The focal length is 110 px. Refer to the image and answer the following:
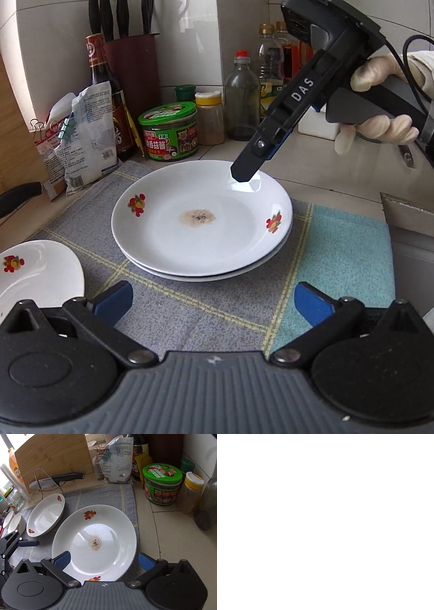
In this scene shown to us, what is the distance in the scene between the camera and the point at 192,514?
0.211 meters

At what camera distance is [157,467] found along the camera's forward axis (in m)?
0.224

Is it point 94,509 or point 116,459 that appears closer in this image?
point 94,509

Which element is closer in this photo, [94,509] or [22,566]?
[22,566]

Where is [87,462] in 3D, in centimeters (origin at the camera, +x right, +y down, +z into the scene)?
(-6.8, -20.0, 30.4)

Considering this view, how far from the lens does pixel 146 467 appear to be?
23.5cm

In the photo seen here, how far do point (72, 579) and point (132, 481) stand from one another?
1.069 feet

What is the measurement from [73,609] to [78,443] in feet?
1.254

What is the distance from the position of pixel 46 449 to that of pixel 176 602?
47.4cm

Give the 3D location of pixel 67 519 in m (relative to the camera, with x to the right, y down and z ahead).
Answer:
(-0.098, -0.007, 0.239)

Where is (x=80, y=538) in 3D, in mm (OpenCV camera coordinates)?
(-66, 38, 241)

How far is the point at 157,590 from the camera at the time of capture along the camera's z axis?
0.044 metres

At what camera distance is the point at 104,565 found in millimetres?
190

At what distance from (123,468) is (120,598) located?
0.311 metres

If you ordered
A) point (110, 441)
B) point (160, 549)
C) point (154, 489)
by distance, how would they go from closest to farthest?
1. point (160, 549)
2. point (154, 489)
3. point (110, 441)

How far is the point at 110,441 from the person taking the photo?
303mm

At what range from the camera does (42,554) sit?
9.88 inches

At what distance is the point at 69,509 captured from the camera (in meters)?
0.325

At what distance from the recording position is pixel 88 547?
223 millimetres

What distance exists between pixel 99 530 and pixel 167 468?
0.775 ft

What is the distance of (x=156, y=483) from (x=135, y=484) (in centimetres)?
12.3

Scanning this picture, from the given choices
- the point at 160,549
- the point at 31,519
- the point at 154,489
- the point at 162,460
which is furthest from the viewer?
the point at 31,519

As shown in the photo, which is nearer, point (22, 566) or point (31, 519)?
point (22, 566)
